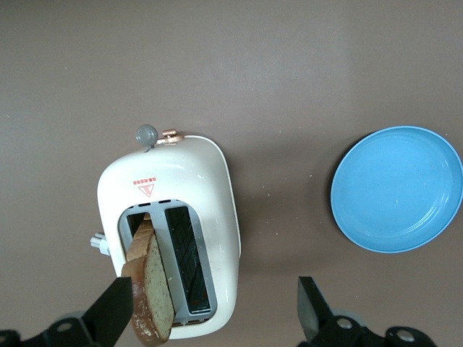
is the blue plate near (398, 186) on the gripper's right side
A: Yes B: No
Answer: A
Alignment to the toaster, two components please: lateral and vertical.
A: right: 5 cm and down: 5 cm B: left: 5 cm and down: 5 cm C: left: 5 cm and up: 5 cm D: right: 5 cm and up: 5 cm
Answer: C
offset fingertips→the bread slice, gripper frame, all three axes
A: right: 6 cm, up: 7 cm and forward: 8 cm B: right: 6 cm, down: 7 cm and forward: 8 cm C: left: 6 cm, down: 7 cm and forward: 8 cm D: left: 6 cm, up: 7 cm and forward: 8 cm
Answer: C
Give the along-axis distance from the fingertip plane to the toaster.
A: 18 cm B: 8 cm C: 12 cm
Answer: C
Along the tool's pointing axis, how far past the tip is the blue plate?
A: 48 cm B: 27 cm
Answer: B
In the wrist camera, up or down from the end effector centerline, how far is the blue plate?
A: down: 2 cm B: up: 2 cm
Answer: B
